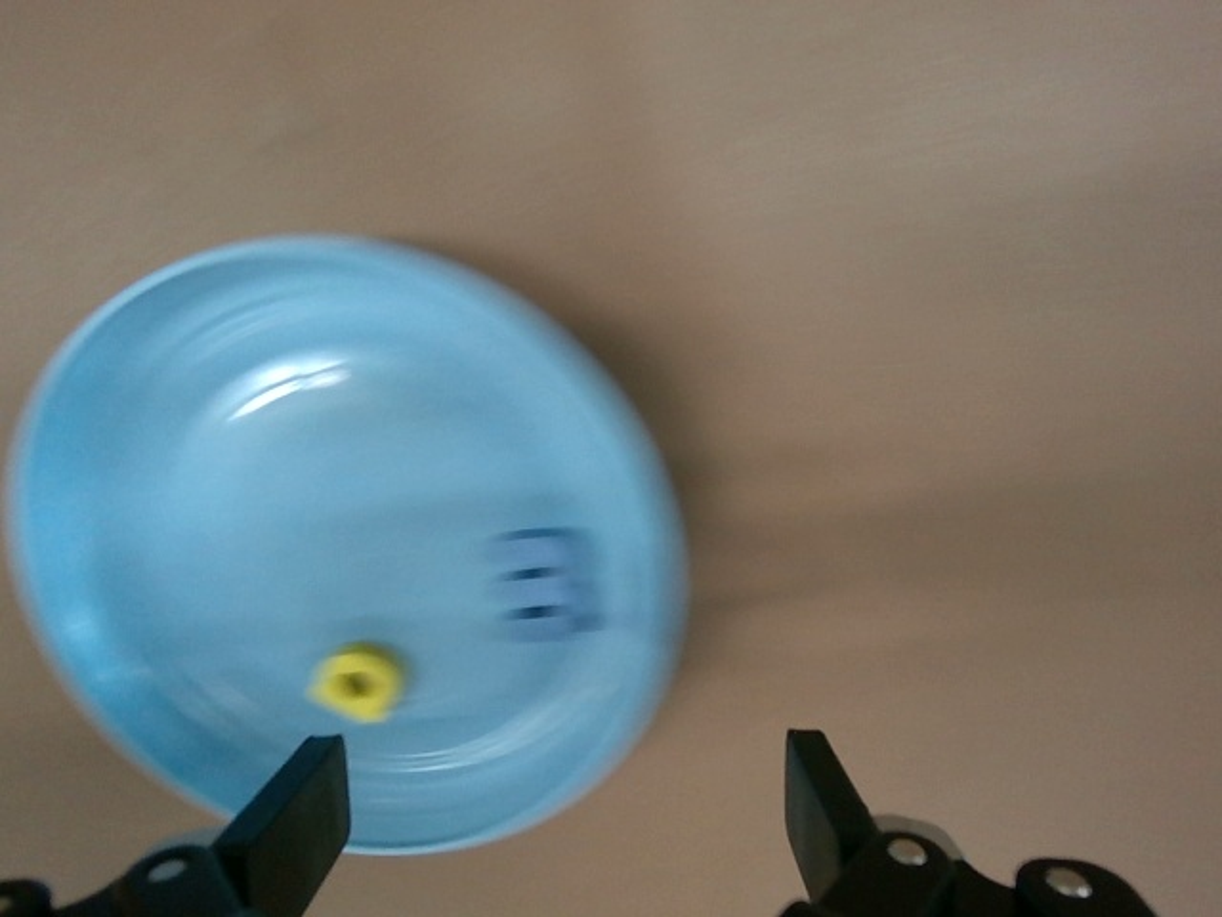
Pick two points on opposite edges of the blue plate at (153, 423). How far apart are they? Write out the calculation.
True size ≈ 20.4 cm
Opposite edges: (13, 445), (679, 636)
Apparent size = sqrt((679 - 13)^2 + (636 - 445)^2) = 693 px
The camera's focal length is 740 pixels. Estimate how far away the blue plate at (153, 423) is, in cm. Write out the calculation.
Depth = focal length * true size / apparent size = 740 * 20.4 / 693 = 21.8 cm
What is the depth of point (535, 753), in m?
0.25
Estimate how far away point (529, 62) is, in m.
0.20
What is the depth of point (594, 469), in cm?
21.8
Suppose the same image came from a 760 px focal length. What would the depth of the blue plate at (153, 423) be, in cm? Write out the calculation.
Depth = focal length * true size / apparent size = 760 * 20.4 / 693 = 22.4 cm
